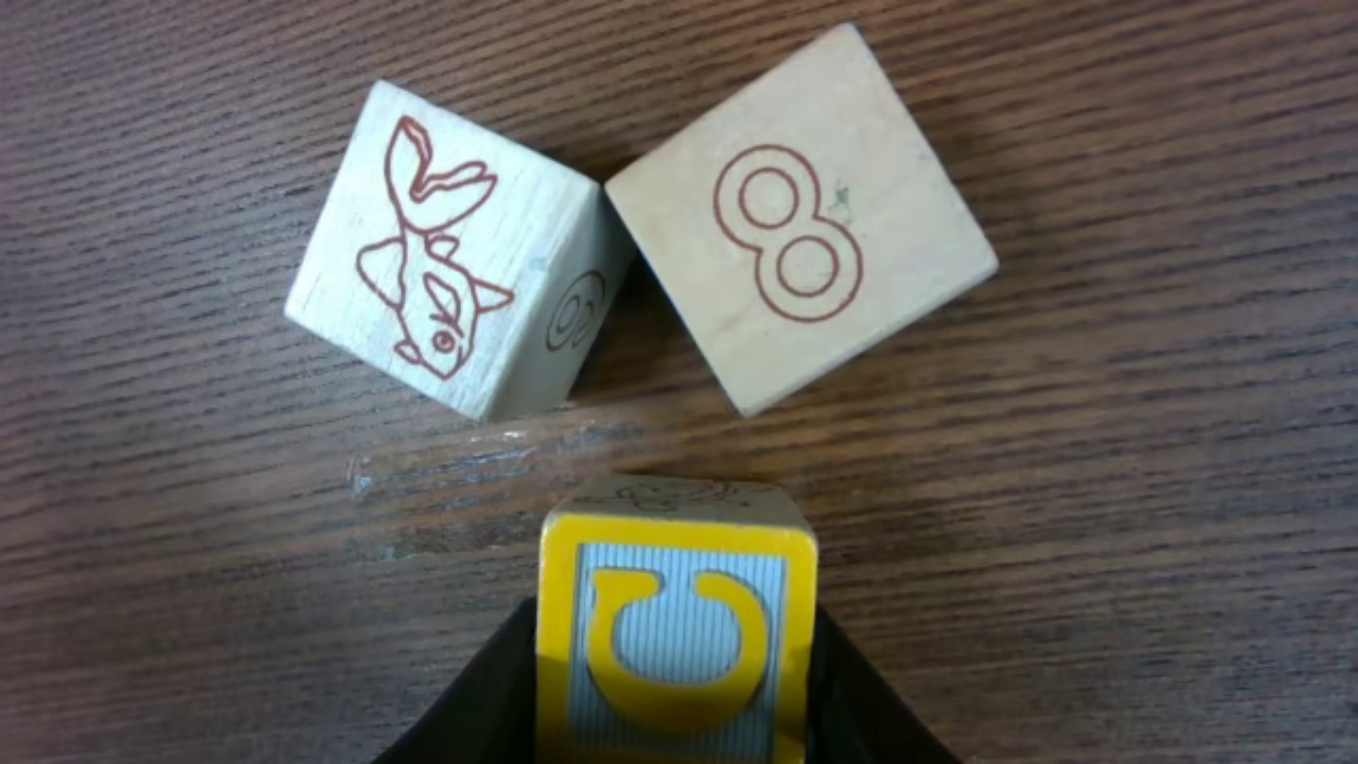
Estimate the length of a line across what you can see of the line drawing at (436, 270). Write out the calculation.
True span ≈ 2.4 cm
Edges: (410, 363), (468, 161)
Span in the image = √((468 − 410)² + (363 − 161)²) = 210 px
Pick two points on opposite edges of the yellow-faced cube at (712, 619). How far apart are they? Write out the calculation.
True span ≈ 2.9 cm
Edges: (540, 618), (811, 620)
Span in the image = √((811 − 540)² + (620 − 618)²) = 271 px
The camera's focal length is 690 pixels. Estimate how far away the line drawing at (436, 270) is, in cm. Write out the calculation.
Distance = focal length × true span / span in the image = 690 × 2.4 / 210 = 7.9 cm
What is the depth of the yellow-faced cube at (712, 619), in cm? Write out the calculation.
Distance = focal length × true span / span in the image = 690 × 2.9 / 271 = 7.4 cm
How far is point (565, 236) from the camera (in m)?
0.07
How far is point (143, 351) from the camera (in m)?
0.12
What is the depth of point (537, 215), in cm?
7.5
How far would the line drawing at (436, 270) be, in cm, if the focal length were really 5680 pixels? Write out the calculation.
Distance = focal length × true span / span in the image = 5680 × 2.4 / 210 = 64.9 cm
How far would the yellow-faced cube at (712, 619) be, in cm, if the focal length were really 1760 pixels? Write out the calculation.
Distance = focal length × true span / span in the image = 1760 × 2.9 / 271 = 18.8 cm
